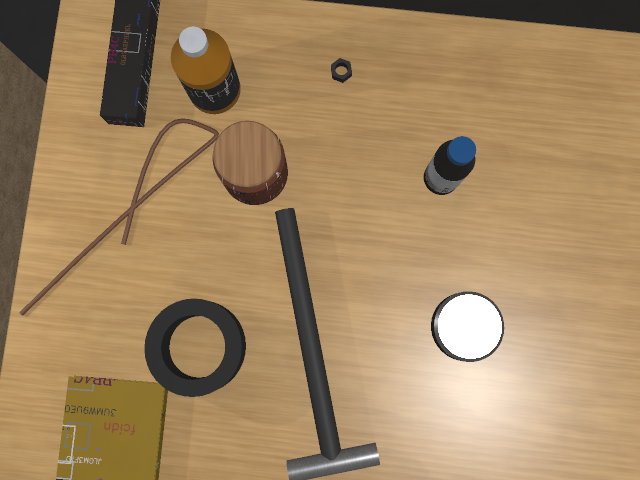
**Question:** Does the hammer at (315, 370) lie beyond 62 cm of the camera?
**Answer:** yes

**Question:** Checking: how far is the bottle at (450, 165) from my camera right now? Use centimeters.
**Answer:** 81.3

**Question:** What distance is the point at (305, 71) from the camera at? Use centimeters.
**Answer:** 95.2

**Question:** Give the depth of the point at (238, 336) relative to the camera. Use centimeters.
**Answer:** 86.0

**Question:** depth of the point at (82, 54)
Use centimeters.
**Answer:** 95.6

**Question:** Estimate the true distance between the hammer at (315, 370) and the point at (305, 71). Use centimeters.
**Answer:** 38.7

**Question:** Estimate the true distance between the point at (238, 336) and the bottle at (450, 165). Use centimeters.
**Answer:** 31.7

